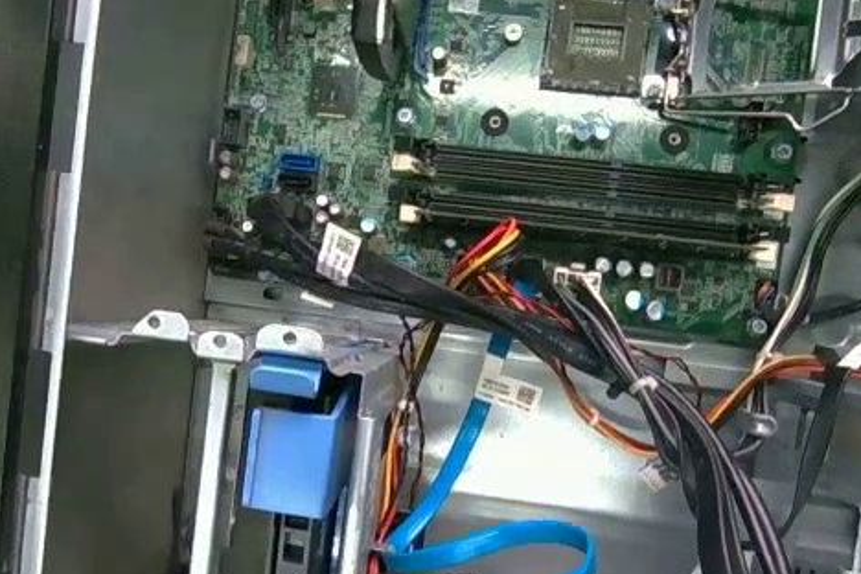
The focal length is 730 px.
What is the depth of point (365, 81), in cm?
31.9
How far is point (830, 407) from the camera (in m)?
0.23
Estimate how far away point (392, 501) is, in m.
0.27
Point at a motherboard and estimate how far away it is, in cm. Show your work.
Pixel: (468, 54)
Edges: (236, 28), (805, 117)
Apparent size = √((805 − 236)² + (117 − 28)²) = 576 px
Actual size ≈ 24.3 cm
Depth = focal length × actual size ÷ apparent size = 730 × 24.3 ÷ 576 = 30.8 cm
